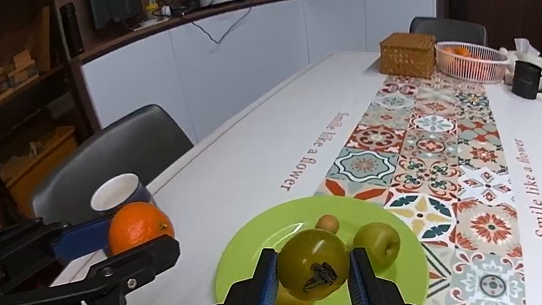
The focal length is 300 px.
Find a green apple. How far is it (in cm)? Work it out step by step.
Pixel: (379, 237)
Edge pixels: (363, 225), (394, 260)
Size in pixels = sqrt((394 - 363)^2 + (260 - 225)^2) = 47 px
Actual size ≈ 4.8 cm
Distance = focal length * actual size / size in pixels = 300 * 4.8 / 47 = 30.6 cm
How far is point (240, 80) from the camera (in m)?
1.408
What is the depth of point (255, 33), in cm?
143.1
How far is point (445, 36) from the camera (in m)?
1.123
